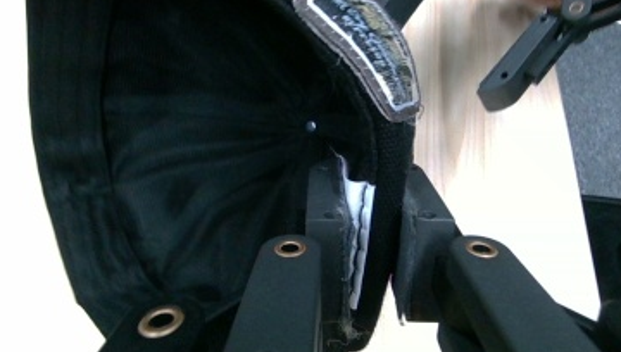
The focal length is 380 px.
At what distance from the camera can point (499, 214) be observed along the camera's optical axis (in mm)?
197

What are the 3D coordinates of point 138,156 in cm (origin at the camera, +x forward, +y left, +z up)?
(16.2, 7.2, 0.9)

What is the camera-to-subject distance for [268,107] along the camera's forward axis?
166 millimetres

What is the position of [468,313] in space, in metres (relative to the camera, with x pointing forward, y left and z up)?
(0.060, -0.026, -0.022)

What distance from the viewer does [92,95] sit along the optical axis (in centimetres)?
14.7

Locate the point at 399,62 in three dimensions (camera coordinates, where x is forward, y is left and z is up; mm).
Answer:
(74, -18, 23)

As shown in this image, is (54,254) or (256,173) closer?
(256,173)

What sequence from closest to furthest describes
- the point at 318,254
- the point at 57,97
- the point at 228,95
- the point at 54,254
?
the point at 318,254, the point at 57,97, the point at 228,95, the point at 54,254

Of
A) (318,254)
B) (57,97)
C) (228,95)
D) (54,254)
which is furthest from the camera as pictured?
(54,254)

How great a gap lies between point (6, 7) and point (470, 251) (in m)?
0.427

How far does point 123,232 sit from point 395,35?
13.5 centimetres

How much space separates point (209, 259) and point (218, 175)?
0.119 ft

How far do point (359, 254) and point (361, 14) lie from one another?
5.1 cm

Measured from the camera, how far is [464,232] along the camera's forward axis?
195 mm

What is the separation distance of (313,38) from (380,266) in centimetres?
5.0

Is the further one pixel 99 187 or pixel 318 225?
pixel 99 187

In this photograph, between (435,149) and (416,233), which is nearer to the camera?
(416,233)

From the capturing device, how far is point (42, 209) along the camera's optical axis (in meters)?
0.234

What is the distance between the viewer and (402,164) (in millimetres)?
77

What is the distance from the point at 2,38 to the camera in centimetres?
31.4

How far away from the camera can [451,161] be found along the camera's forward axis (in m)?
0.215

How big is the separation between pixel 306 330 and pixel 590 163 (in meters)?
1.140

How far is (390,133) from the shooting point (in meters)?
0.074
